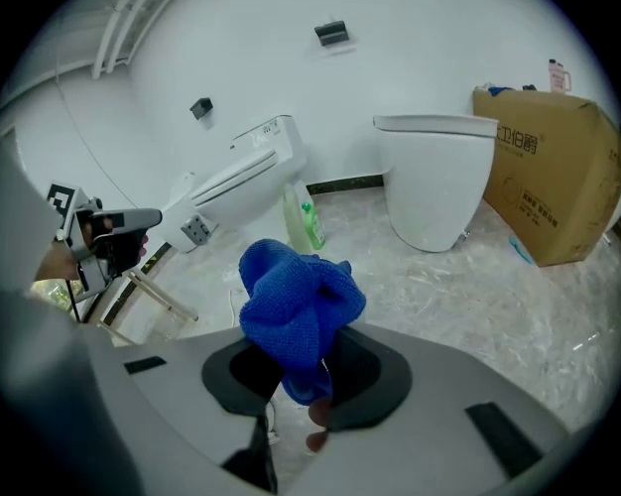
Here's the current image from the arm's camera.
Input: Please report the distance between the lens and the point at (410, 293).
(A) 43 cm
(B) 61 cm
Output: A
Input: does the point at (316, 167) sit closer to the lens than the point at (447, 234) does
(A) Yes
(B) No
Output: B
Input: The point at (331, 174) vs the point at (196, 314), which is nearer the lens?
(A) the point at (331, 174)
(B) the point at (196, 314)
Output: B
